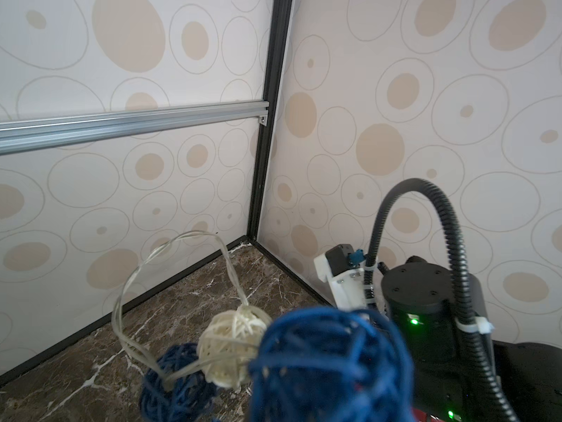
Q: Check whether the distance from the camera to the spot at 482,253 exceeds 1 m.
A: no
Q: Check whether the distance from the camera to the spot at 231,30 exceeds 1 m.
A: no
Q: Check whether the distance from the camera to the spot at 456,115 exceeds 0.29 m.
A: yes
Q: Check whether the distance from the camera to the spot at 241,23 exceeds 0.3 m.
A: yes
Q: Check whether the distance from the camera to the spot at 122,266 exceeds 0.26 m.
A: yes
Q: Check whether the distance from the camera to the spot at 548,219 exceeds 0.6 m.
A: no
